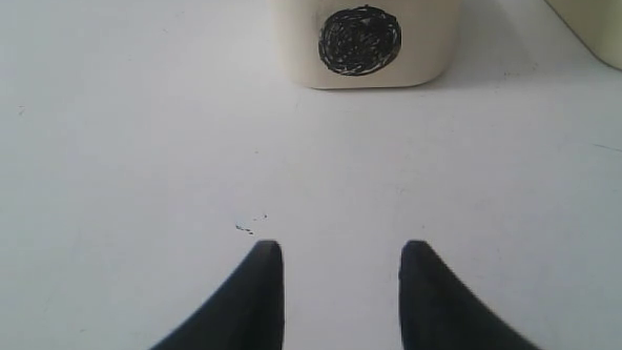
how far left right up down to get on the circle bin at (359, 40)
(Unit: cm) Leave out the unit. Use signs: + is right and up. 1.8, 0.0
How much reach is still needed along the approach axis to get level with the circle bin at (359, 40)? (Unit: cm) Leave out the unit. 31.6
